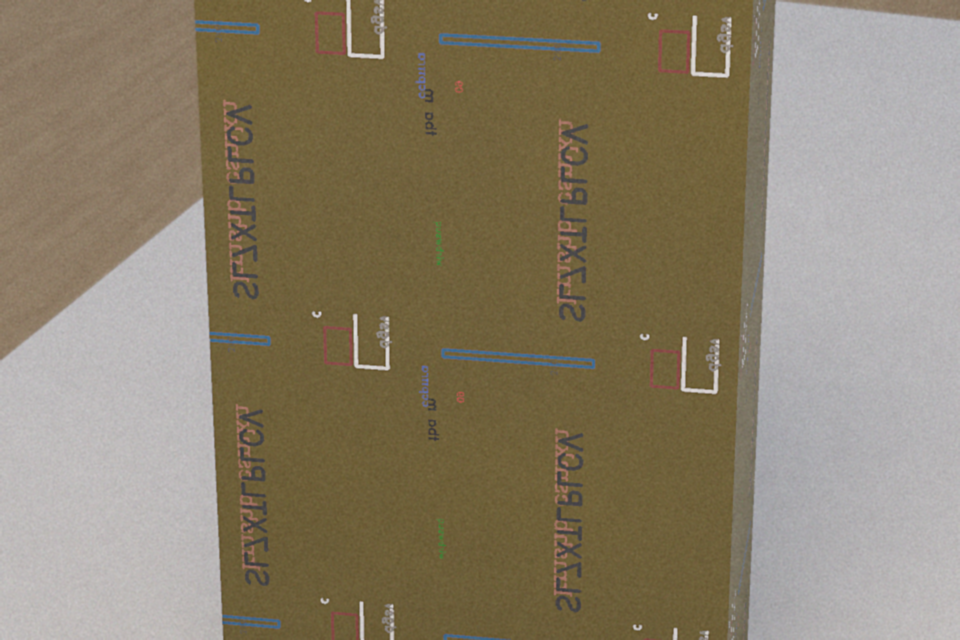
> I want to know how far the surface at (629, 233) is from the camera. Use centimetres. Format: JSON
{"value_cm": 48.7}
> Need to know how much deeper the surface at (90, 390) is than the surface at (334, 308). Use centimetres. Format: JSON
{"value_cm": 20.3}
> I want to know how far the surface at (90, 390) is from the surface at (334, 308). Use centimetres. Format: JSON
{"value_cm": 21.7}
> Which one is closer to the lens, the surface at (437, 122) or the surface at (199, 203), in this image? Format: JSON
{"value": "surface at (437, 122)"}
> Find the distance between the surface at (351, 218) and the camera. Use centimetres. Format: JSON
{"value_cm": 49.5}
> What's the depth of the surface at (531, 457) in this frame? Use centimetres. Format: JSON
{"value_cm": 50.9}
